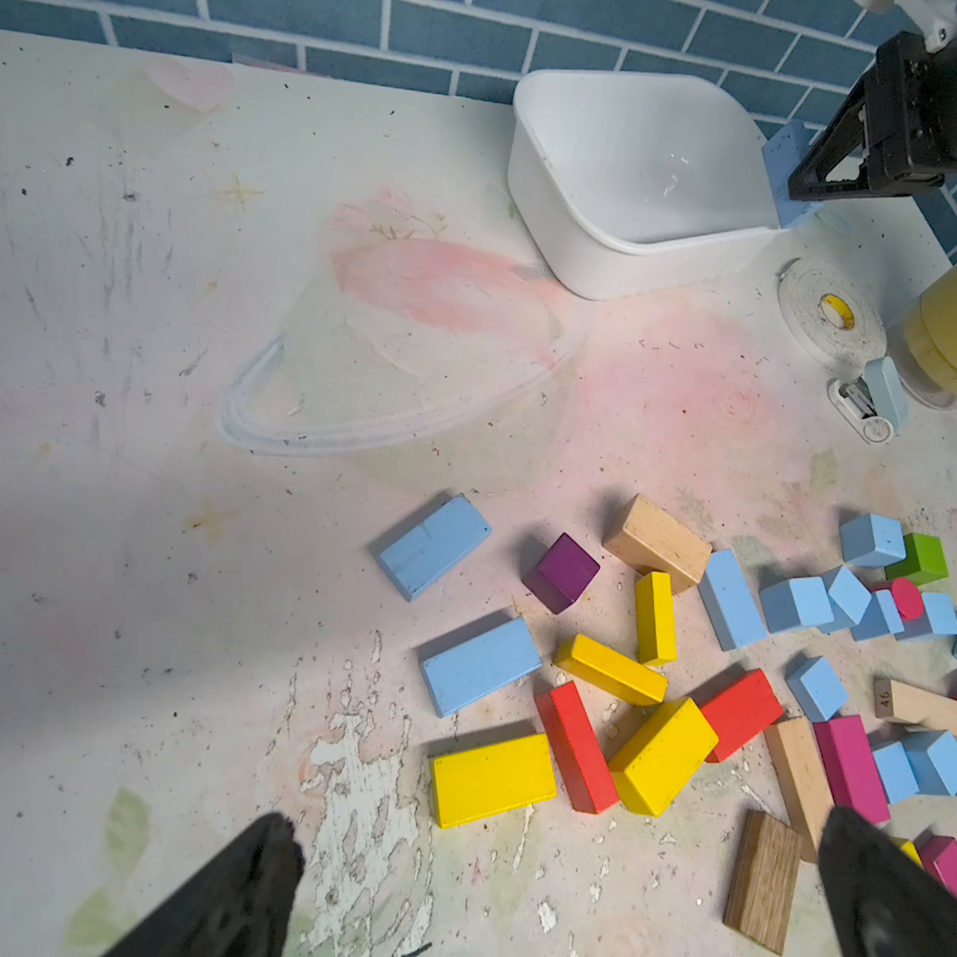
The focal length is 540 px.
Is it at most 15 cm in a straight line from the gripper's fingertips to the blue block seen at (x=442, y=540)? no
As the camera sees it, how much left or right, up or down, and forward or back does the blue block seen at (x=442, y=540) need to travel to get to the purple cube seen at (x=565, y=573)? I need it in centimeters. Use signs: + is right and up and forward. [7.0, -1.8, 0.3]
